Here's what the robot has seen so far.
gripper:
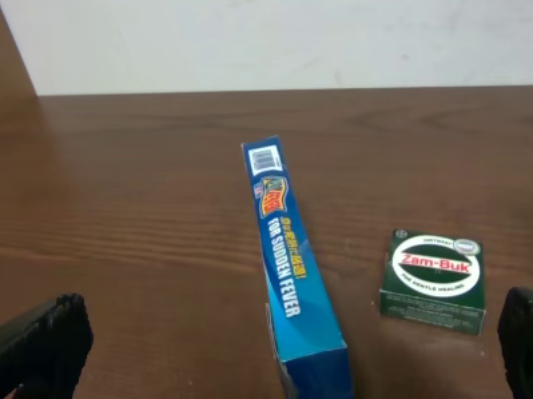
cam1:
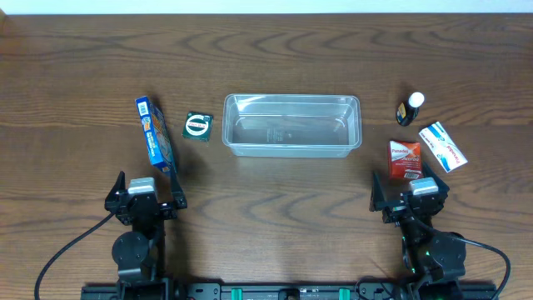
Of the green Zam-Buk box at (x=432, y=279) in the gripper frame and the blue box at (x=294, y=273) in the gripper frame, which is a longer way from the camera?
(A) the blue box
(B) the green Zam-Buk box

B

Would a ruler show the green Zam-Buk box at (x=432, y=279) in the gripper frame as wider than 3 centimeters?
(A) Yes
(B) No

A

